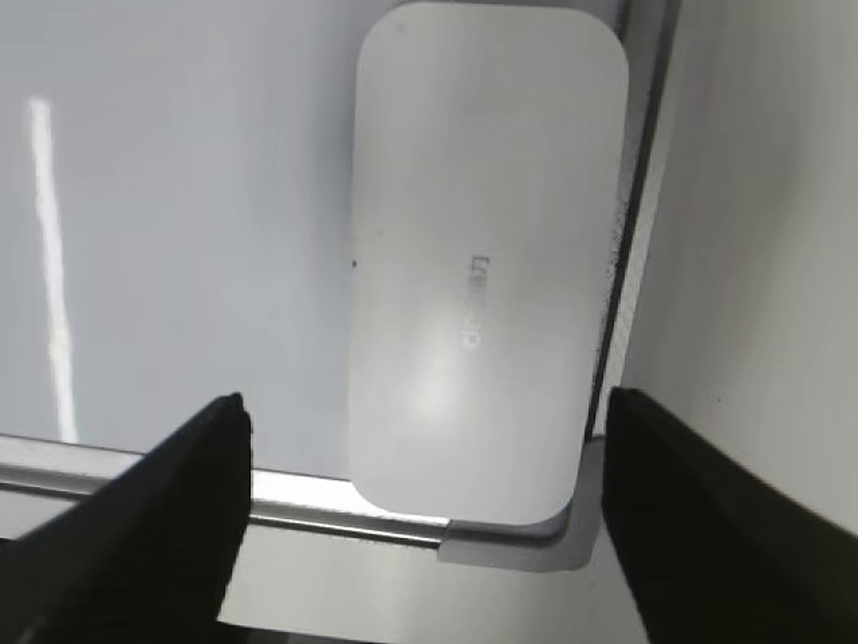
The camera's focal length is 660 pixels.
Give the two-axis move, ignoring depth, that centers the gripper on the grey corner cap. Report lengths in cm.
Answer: Right: 4.1 cm, down: 8.0 cm.
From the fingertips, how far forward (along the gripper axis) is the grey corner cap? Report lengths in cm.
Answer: About 5.3 cm.
